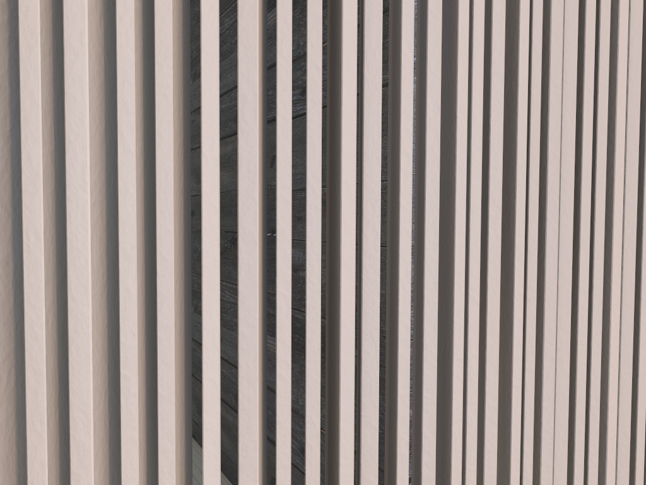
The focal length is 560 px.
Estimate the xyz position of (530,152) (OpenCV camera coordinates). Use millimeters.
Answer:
(215, -93, 581)

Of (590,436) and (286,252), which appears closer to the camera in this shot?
(286,252)

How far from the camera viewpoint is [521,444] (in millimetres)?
600

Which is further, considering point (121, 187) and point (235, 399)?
point (235, 399)

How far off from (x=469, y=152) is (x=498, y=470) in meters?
0.35

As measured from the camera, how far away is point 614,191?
2.13 feet

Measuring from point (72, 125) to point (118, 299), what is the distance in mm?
131

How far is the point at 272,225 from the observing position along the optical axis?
1727 millimetres

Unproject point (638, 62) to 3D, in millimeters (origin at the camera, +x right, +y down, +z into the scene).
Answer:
(372, -212, 660)

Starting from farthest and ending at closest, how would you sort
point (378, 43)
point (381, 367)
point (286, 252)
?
1. point (381, 367)
2. point (378, 43)
3. point (286, 252)

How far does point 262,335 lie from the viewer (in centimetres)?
46

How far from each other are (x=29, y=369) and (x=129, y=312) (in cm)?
7

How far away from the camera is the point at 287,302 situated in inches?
17.5

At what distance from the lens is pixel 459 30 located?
20.5 inches

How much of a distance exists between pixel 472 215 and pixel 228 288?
1625mm

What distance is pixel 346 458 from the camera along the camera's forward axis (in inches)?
18.9

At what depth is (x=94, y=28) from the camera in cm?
37

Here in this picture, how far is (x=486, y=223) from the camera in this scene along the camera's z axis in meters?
0.56

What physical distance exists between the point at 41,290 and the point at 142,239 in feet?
0.24

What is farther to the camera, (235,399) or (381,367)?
(235,399)

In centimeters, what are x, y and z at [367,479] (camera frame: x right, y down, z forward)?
(4, 21, 49)

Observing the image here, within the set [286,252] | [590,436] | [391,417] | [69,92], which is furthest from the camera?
[590,436]

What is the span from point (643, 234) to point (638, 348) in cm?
14
